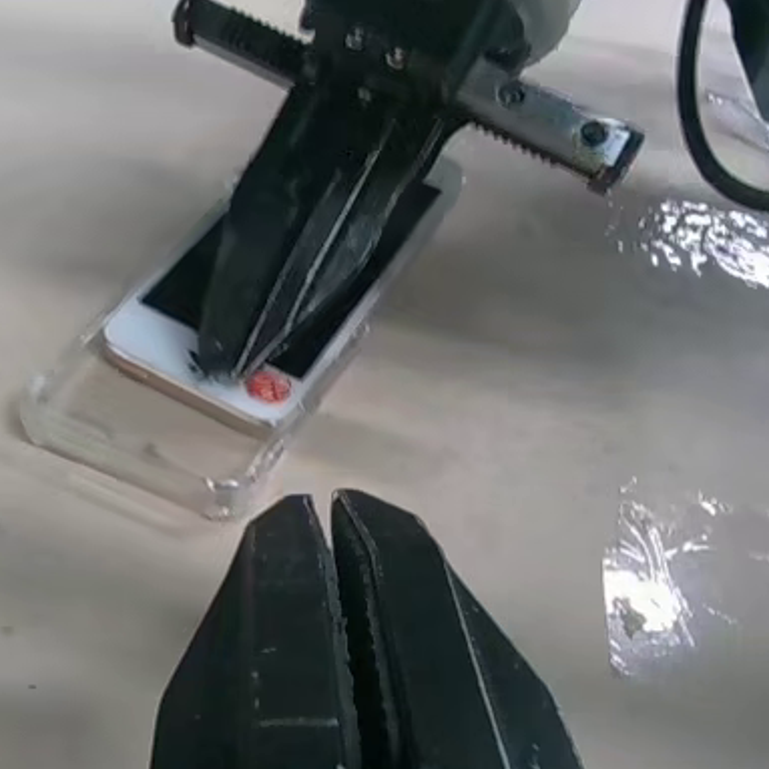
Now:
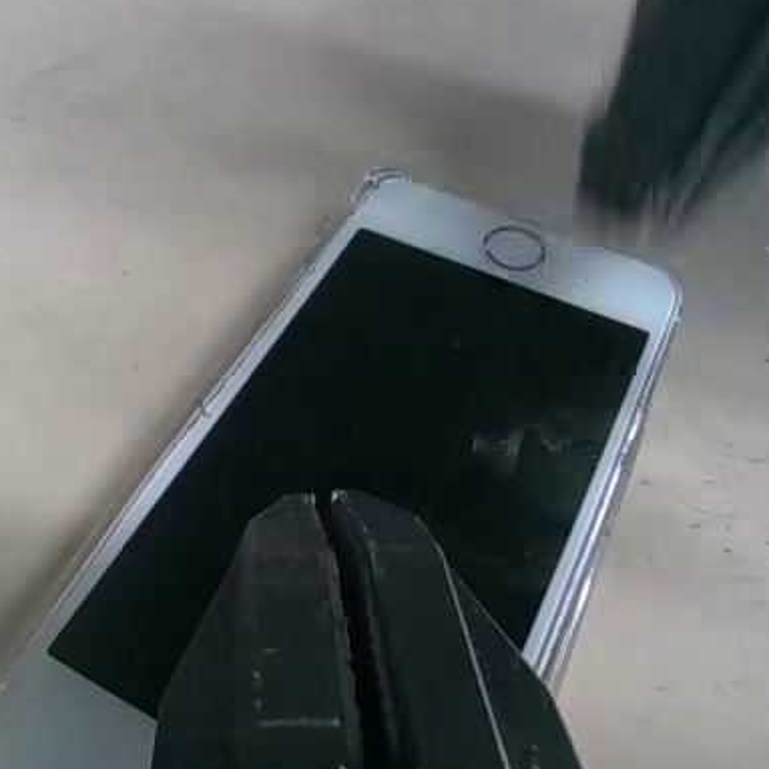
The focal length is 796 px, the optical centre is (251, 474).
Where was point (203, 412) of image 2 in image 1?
[70, 380]
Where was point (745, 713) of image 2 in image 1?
hidden
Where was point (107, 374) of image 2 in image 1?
[12, 361]
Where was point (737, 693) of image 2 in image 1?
hidden
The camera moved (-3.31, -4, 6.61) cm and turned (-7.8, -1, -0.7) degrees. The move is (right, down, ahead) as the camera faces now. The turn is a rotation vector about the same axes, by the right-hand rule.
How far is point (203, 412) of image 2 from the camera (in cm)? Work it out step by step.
Match in image 1: (70, 380)
Lens distortion: small
With the camera's turn undone = (70, 380) rotated by (7.8, 1, 0.7) degrees = (82, 266)
Shift in y = 266 - 412 = -146 px
Pixels from centre = 266 - 474 = -208 px
Depth = (focal length * move down - pixels from centre * move ahead) / shift = (796 * (-4) - (-208) * 6.61) / (-146) = (-3184 - (-1374.88)) / (-146) = -1809.12 / (-146) = 12.4 cm
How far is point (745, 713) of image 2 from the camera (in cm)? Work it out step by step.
Match in image 1: hidden, so can't triangulate
Depth by eye ~ 10.6 cm
